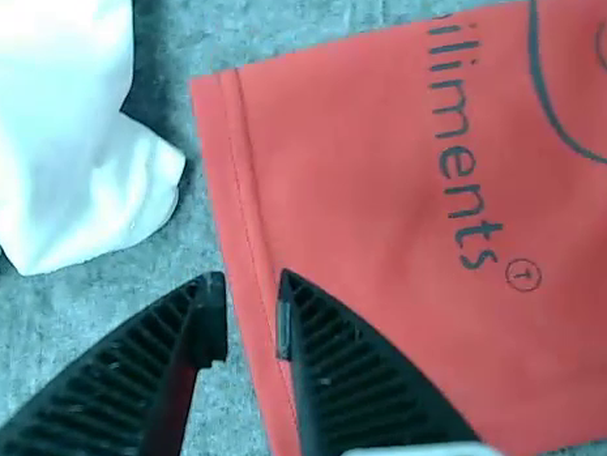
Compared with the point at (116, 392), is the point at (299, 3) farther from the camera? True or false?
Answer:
true
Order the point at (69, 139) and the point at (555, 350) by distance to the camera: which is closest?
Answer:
the point at (69, 139)
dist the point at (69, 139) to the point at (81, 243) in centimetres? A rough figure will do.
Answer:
4 cm
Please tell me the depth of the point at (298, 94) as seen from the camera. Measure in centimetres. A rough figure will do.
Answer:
21 cm
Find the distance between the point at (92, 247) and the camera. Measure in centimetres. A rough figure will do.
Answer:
19 cm
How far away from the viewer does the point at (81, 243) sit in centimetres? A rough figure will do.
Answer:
19 cm
